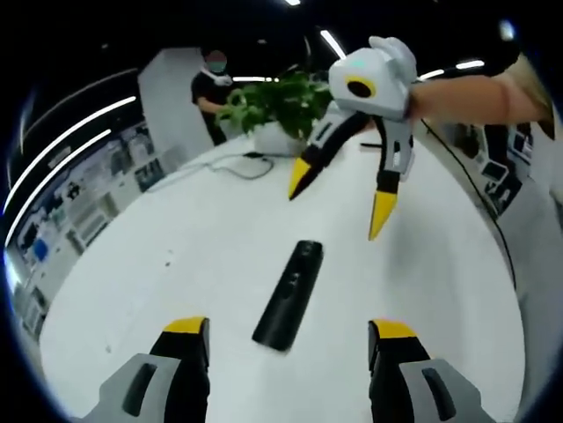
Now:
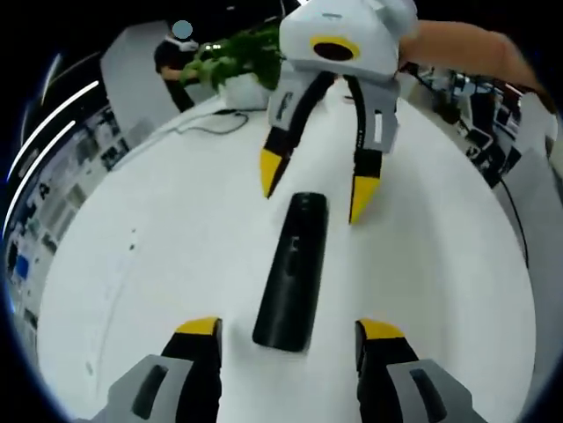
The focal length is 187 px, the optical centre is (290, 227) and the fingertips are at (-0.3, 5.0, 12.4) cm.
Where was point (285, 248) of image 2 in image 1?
[285, 280]
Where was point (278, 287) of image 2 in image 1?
[275, 305]
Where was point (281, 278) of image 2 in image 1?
[278, 300]
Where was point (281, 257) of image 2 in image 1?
[283, 283]
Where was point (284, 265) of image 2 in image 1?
[282, 291]
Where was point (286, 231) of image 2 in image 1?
[289, 267]
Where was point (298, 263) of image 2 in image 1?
[295, 288]
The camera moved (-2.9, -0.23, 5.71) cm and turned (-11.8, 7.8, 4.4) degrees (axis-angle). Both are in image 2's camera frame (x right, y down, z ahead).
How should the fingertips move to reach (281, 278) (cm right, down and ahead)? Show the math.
In image 1: (278, 300)
Lens distortion: small
Corrected for the turn = (278, 300) rotated by (11.8, -7.8, -4.4) degrees = (257, 261)
Parallax in x = 257 - 281 = -24 px
Pixels from centre = 257 - 290 = -33 px
Depth = (focal length * move right - pixels from centre * move ahead) / parallax = (187 * (-2.9) - (-33) * 5.71) / (-24) = (-542.3 - (-188.43)) / (-24) = -353.87 / (-24) = 14.7 cm
Right of the camera: about -0.8 cm
Down from the camera: about 4.2 cm
Offset = (right, down, depth) - fingertips = (-0.8, 4.2, 14.7) - (-0.3, 5.0, 12.4) = (-0.5, -0.8, 2.3) cm
Between the fingers? no
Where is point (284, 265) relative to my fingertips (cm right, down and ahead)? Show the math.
In image 1: (282, 291)
Lens distortion: small
Corrected for the turn = (282, 291) rotated by (11.8, -7.8, -4.4) degrees = (260, 252)
Parallax in x = 260 - 284 = -24 px
Pixels from centre = 260 - 290 = -30 px
Depth = (focal length * move right - pixels from centre * move ahead) / parallax = (187 * (-2.9) - (-30) * 5.71) / (-24) = (-542.3 - (-171.3)) / (-24) = -371 / (-24) = 15.5 cm
Right of the camera = (x - centre x) * depth / focal length = (284 - 290) * 15.5 / 187 = -0.5 cm
Down from the camera = (y - centre y) * depth / focal length = (265 - 227) * 15.5 / 187 = 3.1 cm
Offset = (right, down, depth) - fingertips = (-0.5, 3.1, 15.5) - (-0.3, 5.0, 12.4) = (-0.2, -1.9, 3.1) cm
Between the fingers? no
